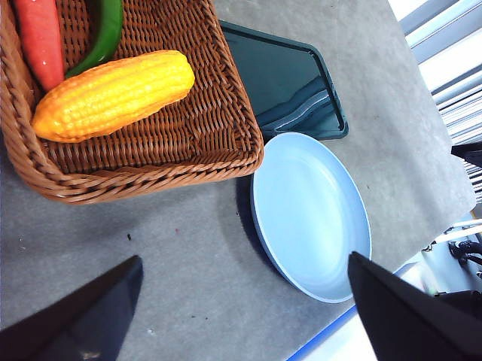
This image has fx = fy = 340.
If I want to set a napkin beside the corn at 117,93 on the side facing the long red vegetable at 35,14, which side of the corn at 117,93 is that in the image, right or left?

left

To set a block down between the corn at 117,93 and the long red vegetable at 35,14 in the image, which side of the long red vegetable at 35,14 should it go on, left or right?

right

